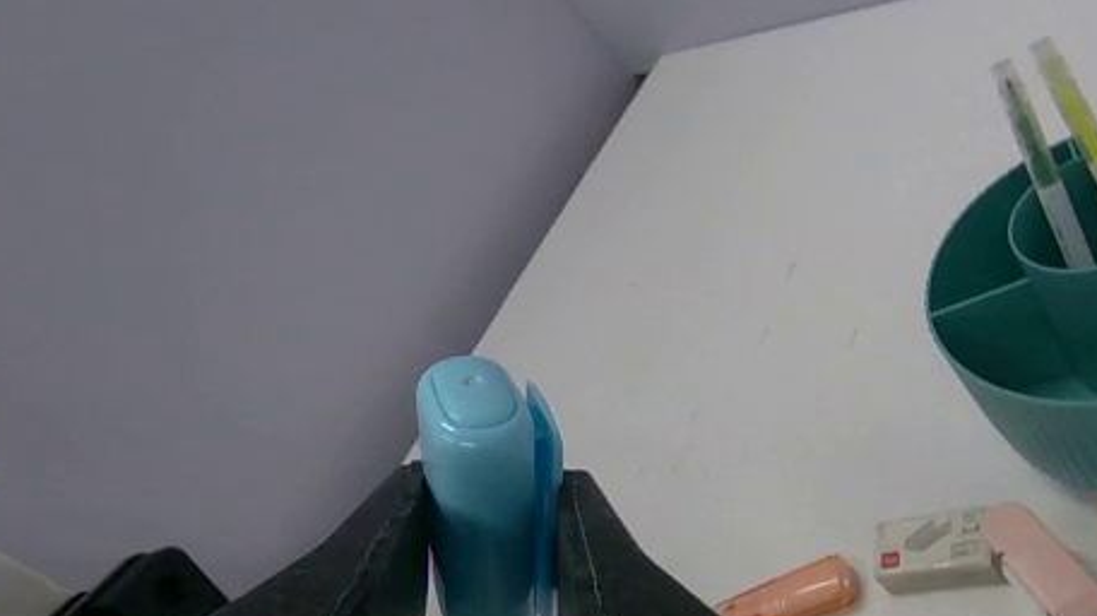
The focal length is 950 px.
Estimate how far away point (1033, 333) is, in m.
0.41
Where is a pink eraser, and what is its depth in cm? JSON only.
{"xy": [1081, 609], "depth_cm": 36.2}
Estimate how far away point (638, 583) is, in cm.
9.8
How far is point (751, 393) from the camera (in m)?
0.59
